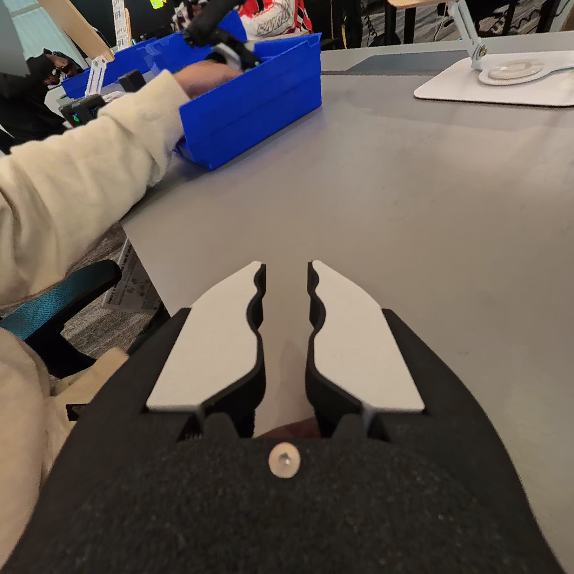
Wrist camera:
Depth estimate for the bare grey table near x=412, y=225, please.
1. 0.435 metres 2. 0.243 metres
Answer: 2. 0.243 metres
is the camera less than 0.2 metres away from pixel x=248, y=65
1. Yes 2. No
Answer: 2. No
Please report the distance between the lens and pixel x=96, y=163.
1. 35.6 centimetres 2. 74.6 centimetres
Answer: 1. 35.6 centimetres
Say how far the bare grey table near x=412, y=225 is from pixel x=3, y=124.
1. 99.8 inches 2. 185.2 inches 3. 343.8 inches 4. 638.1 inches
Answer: 1. 99.8 inches
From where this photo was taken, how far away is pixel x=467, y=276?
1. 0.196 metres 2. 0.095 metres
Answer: 1. 0.196 metres
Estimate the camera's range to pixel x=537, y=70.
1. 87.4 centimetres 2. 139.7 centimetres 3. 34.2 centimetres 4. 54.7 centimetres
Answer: 3. 34.2 centimetres
